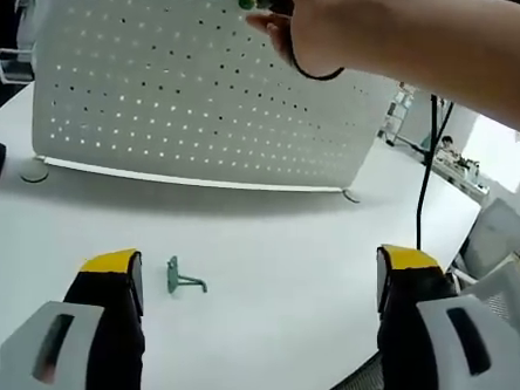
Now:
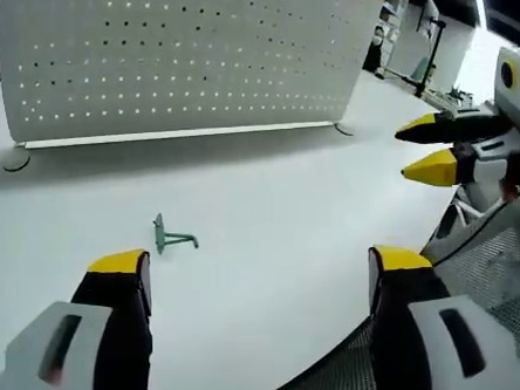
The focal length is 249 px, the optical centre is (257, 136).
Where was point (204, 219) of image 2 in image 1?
[214, 265]
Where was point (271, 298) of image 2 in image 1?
[270, 344]
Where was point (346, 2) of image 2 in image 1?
[367, 74]
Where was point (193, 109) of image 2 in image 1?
[214, 162]
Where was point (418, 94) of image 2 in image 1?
[426, 162]
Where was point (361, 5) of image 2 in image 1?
[381, 76]
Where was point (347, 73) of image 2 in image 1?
[360, 142]
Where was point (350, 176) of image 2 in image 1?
[354, 241]
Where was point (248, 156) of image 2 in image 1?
[260, 213]
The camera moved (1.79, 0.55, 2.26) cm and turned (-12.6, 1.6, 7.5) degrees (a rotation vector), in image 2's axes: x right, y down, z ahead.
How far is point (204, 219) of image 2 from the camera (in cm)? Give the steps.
Match in image 1: (214, 265)
Lens distortion: too large to triangulate
Estimated depth: about 26.9 cm
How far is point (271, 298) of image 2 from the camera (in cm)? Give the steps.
Match in image 1: (270, 344)
Lens distortion: too large to triangulate
Estimated depth: about 20.0 cm
